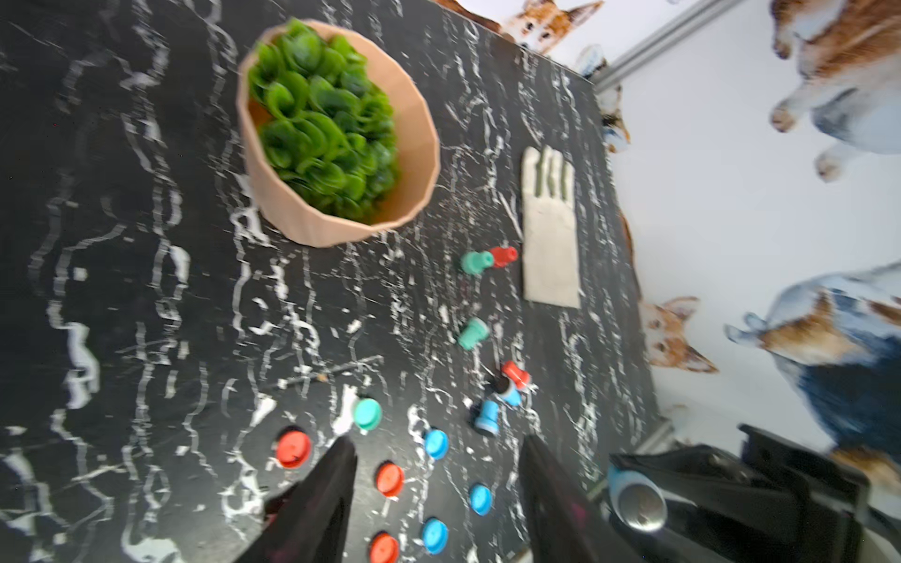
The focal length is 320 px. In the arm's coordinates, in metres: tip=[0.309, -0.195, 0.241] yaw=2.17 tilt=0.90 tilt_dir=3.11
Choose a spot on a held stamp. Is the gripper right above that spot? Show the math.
Held stamp: at (634, 498)
Spot straight below the gripper: (287, 386)
Offset right in the picture ≈ 0.140 m
Offset up in the picture ≈ -0.048 m
Picture right, in the arm's axes = (cos(yaw), sin(yaw)) = (cos(2.17), sin(2.17)) = (-0.564, 0.826)
Picture up, in the arm's axes = (-sin(yaw), cos(yaw)) = (-0.826, -0.564)
Move = offset right × picture right + offset up × picture up = 0.140 × (-0.564, 0.826) + (-0.048) × (-0.826, -0.564) = (-0.039, 0.143) m
Goal = tip + move = (0.309, -0.195) + (-0.039, 0.143) = (0.270, -0.052) m
Distance to move = √((-0.039)² + 0.143²) = 0.148 m
Lined up (within 0.02 m)? 0.148 ≥ 0.02, so no
